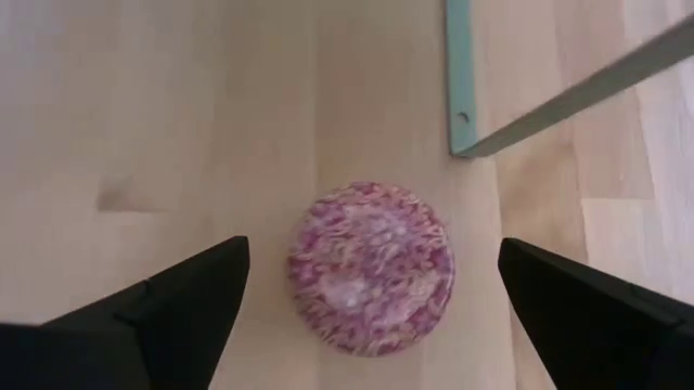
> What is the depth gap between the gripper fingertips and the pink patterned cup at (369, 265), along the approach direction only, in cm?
1.1
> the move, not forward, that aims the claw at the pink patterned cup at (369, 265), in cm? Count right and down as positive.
(-0.2, 1.1)
